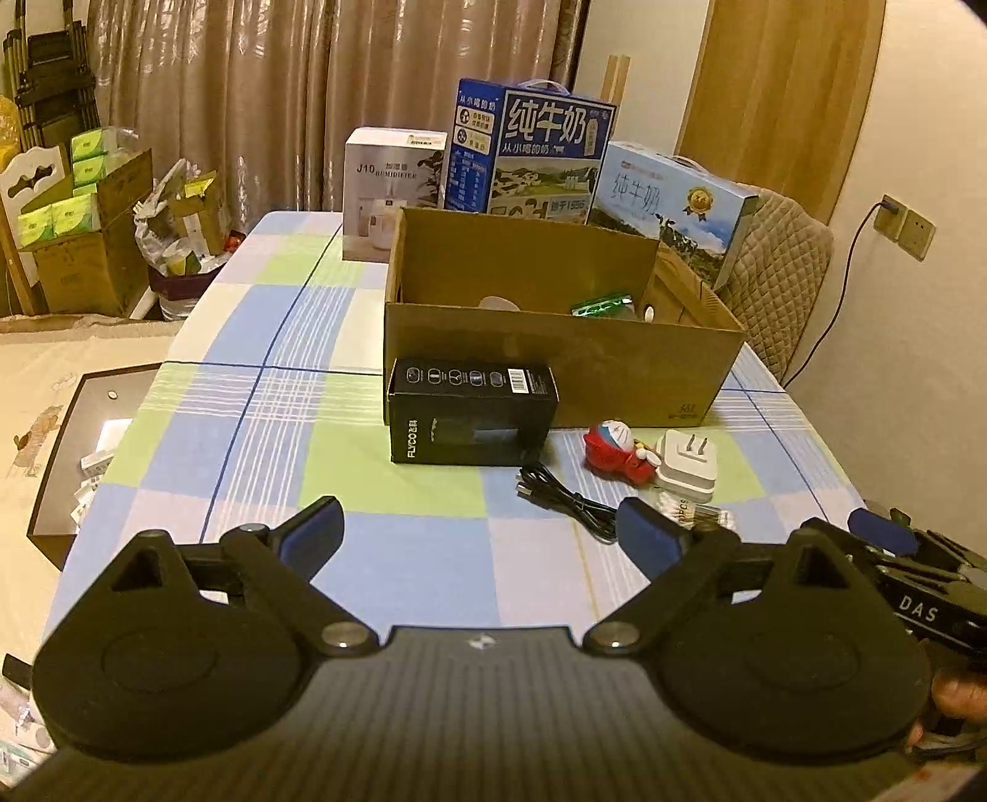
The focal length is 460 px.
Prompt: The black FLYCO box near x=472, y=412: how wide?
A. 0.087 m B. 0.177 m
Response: A

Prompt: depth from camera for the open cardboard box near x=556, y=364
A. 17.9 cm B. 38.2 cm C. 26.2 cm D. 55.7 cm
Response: B

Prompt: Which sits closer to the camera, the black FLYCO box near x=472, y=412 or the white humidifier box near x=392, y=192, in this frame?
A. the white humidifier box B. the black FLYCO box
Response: B

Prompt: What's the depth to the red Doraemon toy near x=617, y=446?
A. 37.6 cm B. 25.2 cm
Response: A

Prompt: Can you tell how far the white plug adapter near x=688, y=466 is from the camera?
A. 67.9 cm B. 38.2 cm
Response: B

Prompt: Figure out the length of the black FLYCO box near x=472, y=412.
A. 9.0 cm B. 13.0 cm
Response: B

